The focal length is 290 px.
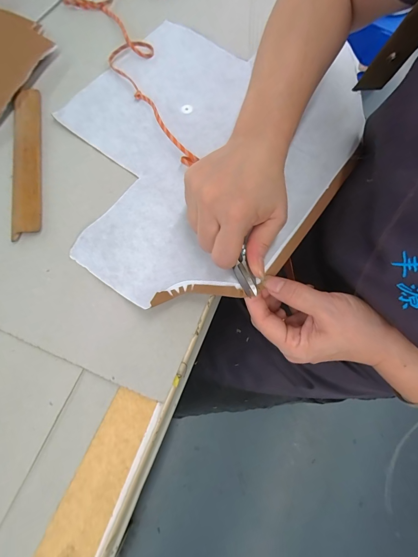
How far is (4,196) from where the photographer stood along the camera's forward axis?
0.298 meters

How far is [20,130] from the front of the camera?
0.312 m

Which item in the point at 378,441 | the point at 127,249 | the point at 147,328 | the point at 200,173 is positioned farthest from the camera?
the point at 378,441

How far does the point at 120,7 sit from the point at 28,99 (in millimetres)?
188

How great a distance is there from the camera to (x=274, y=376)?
1.293 ft

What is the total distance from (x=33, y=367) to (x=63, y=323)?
43mm

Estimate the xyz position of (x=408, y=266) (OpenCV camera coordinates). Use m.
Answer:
(0.128, -0.007, 0.183)

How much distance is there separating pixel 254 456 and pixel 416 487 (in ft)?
1.766

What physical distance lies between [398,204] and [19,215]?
0.333 m

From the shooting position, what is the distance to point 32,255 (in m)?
0.279

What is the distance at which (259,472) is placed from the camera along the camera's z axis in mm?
886

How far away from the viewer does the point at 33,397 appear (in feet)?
0.792

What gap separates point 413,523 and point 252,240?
120.5 cm

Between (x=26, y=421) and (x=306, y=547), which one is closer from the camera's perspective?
(x=26, y=421)

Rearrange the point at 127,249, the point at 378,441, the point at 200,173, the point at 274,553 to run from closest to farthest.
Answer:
the point at 200,173, the point at 127,249, the point at 274,553, the point at 378,441

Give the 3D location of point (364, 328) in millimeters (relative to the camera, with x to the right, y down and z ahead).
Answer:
(115, 37, 212)

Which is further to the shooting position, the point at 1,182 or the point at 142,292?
the point at 1,182

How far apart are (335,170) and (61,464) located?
14.59 inches

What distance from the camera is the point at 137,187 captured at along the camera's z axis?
0.300 meters

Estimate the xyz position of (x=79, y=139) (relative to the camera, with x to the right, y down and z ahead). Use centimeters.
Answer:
(-14.4, -15.5, 31.8)

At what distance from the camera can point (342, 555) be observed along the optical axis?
865 mm

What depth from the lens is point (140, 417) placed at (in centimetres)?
23.6

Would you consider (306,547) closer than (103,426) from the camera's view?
No
